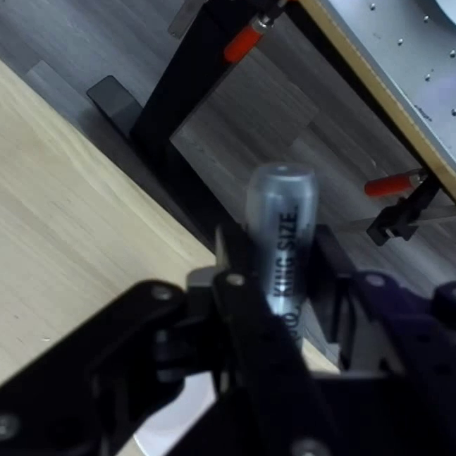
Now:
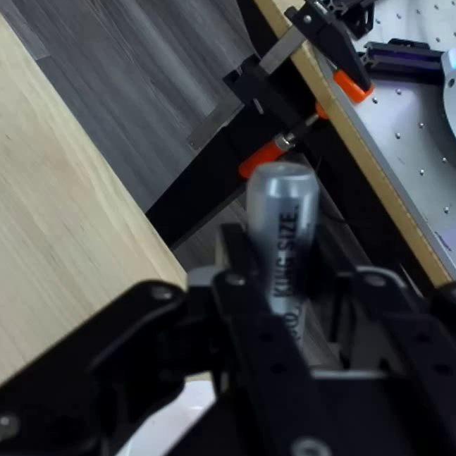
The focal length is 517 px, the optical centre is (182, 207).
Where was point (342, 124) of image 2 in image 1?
[312, 6]
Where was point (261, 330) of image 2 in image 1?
on the gripper
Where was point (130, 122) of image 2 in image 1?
out of view
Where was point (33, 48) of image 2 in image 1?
out of view
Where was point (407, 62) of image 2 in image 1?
out of view
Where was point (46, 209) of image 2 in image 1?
[33, 192]
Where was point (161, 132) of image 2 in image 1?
out of view
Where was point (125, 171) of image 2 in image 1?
[127, 40]
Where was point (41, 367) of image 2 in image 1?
on the gripper
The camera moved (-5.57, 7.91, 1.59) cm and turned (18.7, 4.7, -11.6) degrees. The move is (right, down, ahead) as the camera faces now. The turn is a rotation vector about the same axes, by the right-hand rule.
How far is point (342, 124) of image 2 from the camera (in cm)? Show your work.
Match in image 1: (312, 6)
Lens distortion: small
Corrected for the turn = (312, 6) rotated by (-18.7, -4.7, 11.6) degrees = (280, 208)
Parallax in y = 208 - 124 = 84 px
Pixels from centre = 208 - 207 = 1 px
Depth = (focal length * move down - pixels from centre * move ahead) / parallax = (517 * 7.91 - 1 * 1.59) / 84 = (4089.47 - 1.59) / 84 = 4087.88 / 84 = 48.7 cm
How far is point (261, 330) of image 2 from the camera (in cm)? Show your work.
Match in image 1: it moves with the camera, so can't triangulate
Estimated depth ≈ 9.9 cm
